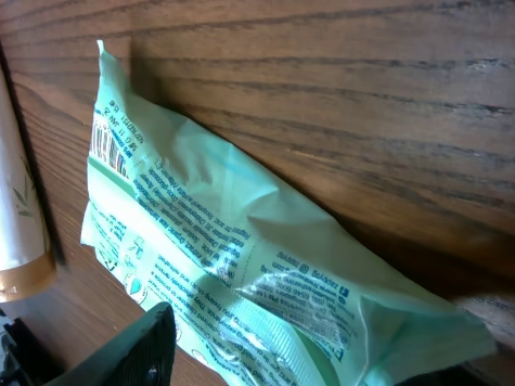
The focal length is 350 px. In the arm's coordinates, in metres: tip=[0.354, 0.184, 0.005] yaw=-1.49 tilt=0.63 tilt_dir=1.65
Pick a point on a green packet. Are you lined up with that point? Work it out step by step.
Green packet: at (301, 318)
Going straight down, the gripper lands at: (268, 322)
Offset right in the picture ≈ 0.012 m
Offset up in the picture ≈ 0.010 m
Picture right, in the arm's axes = (cos(yaw), sin(yaw)) = (cos(-1.49), sin(-1.49)) = (0.081, -0.997)
Picture up, in the arm's axes = (-sin(yaw), cos(yaw)) = (0.997, 0.081)
Move = offset right × picture right + offset up × picture up = 0.012 × (0.081, -0.997) + 0.010 × (0.997, 0.081) = (0.011, -0.011) m
Target = tip + move = (0.354, 0.184) + (0.011, -0.011) = (0.365, 0.173) m
Distance to move = √(0.011² + (-0.011)²) = 0.016 m
Lined up (within 0.02 m)? 0.016 < 0.02, so yes
